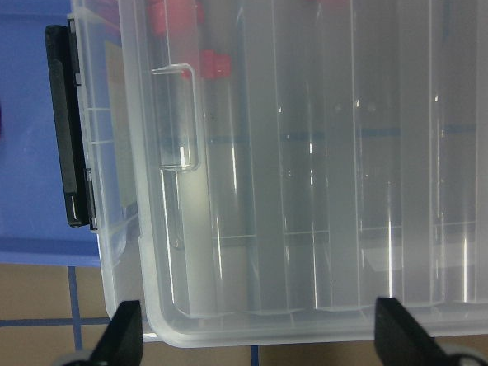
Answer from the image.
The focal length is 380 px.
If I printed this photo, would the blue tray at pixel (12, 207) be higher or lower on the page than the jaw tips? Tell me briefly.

In the photo, the blue tray at pixel (12, 207) appears higher than the jaw tips.

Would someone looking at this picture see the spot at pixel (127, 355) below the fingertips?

Yes.

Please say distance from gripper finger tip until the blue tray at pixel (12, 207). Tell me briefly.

Estimated at 44.4 cm.

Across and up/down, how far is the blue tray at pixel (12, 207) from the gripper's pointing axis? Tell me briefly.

Shift 29.3 cm to the left and 3.0 cm down.

